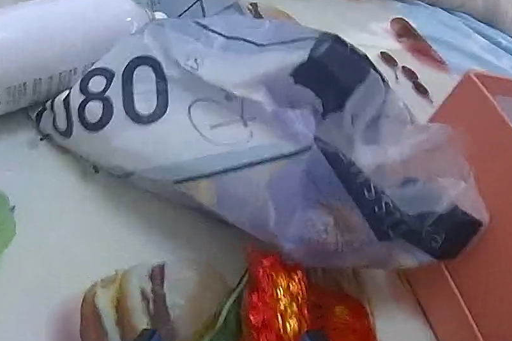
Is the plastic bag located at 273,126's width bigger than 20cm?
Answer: nope
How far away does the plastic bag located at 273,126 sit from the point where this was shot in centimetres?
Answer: 19.8cm
